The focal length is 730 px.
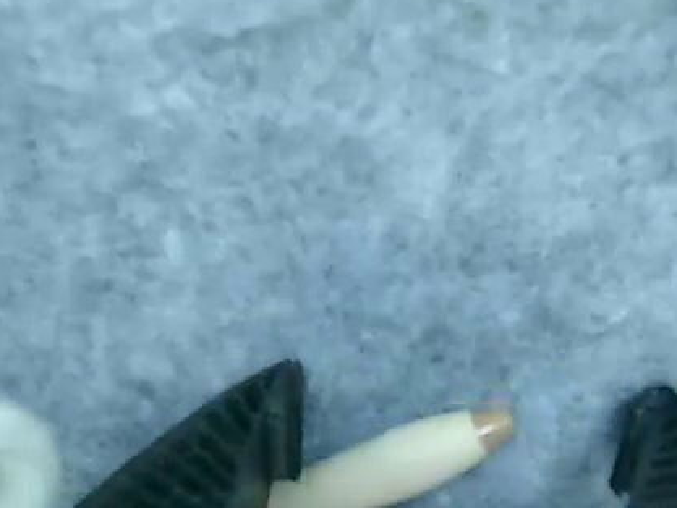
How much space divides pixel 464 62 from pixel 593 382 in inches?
2.13

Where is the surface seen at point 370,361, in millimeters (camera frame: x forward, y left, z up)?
(113, -5, -17)

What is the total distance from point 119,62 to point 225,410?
0.165 ft

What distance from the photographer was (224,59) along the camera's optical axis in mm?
96

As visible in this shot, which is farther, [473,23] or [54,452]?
[54,452]

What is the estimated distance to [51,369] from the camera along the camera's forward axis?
11.6 cm

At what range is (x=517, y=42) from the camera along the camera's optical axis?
9.4cm

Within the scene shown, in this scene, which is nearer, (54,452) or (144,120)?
(144,120)

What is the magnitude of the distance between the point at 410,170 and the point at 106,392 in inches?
2.36

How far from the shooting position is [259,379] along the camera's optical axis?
0.366 feet

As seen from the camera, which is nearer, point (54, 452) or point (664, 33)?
point (664, 33)

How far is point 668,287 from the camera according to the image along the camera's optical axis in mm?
107

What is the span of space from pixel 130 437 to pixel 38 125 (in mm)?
52

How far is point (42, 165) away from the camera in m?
0.103

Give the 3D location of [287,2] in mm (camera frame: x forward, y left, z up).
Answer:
(93, 6, 32)

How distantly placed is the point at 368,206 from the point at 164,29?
36mm

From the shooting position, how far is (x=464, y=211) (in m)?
0.103

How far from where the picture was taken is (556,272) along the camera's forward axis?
0.107m

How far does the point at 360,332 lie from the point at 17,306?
52 millimetres

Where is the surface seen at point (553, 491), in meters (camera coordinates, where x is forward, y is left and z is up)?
(0.122, -0.036, -0.040)

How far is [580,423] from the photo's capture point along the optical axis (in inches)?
4.59
